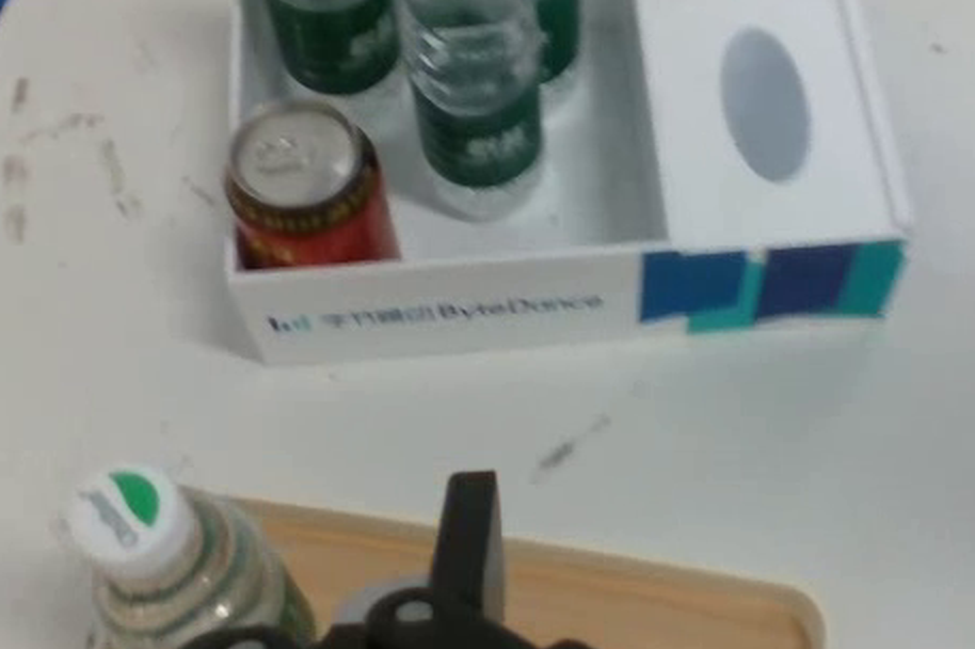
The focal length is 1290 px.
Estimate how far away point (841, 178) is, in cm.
57.7
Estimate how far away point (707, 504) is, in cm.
58.0
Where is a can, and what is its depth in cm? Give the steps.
Location: (306, 182)
Edges: (301, 101), (316, 265)
Apparent size = √((316 − 301)² + (265 − 101)²) = 165 px
Real size ≈ 6.9 cm
Depth = focal length × real size / apparent size = 1290 × 6.9 / 165 = 53.9 cm
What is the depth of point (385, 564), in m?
0.563
